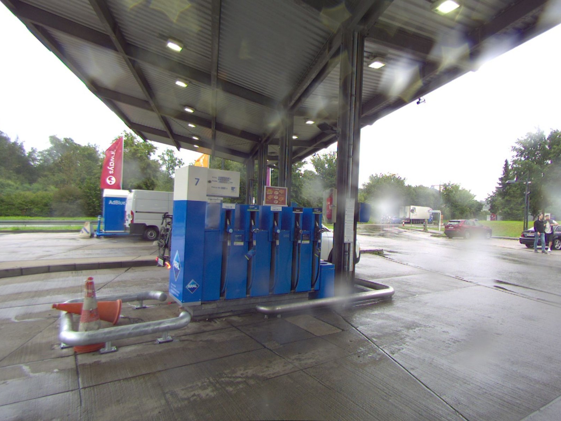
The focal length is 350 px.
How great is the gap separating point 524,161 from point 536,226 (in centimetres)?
3650

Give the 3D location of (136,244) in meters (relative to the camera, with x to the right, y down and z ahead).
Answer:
(-6.04, 1.36, 14.67)

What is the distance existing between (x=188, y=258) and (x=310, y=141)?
15127mm

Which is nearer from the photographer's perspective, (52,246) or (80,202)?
(52,246)

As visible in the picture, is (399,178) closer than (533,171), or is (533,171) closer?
(533,171)

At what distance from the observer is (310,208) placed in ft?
18.7

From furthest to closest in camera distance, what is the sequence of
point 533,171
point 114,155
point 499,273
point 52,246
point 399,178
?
point 399,178 > point 533,171 > point 114,155 > point 52,246 > point 499,273

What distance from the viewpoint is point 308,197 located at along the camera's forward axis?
194 feet

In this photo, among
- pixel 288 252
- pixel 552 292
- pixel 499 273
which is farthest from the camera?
pixel 499 273

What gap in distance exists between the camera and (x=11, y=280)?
691cm

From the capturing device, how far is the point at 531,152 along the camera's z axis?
50669 millimetres

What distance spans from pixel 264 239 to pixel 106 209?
1628 cm

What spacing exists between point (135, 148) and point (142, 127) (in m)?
23.0

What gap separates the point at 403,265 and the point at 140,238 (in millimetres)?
13208

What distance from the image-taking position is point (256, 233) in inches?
203

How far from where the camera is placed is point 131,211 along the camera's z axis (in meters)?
16.9

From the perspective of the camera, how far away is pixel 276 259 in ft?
17.5

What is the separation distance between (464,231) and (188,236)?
99.3ft

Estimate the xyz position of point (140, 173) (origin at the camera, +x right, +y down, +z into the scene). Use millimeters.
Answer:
(-16974, -4262, 42218)

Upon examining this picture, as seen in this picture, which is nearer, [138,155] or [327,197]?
[327,197]

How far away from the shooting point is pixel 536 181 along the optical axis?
4616 cm

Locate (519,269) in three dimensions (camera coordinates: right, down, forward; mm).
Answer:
(6858, 1630, 9781)

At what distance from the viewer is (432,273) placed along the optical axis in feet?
28.1
